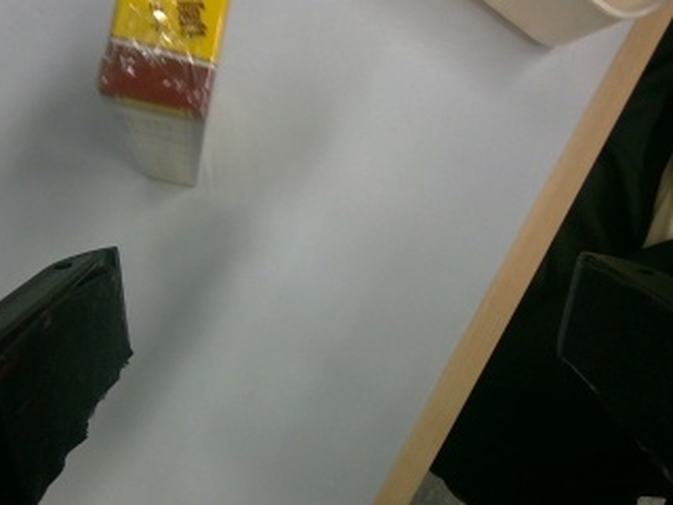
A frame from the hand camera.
farther object (the spot at pixel (x=472, y=278) | the box at (x=165, y=81)) - The spot at pixel (x=472, y=278).
range to the spot at pixel (x=575, y=354) - 3.7 inches.
closer: the spot at pixel (x=112, y=182) or the spot at pixel (x=640, y=240) - The spot at pixel (x=112, y=182).
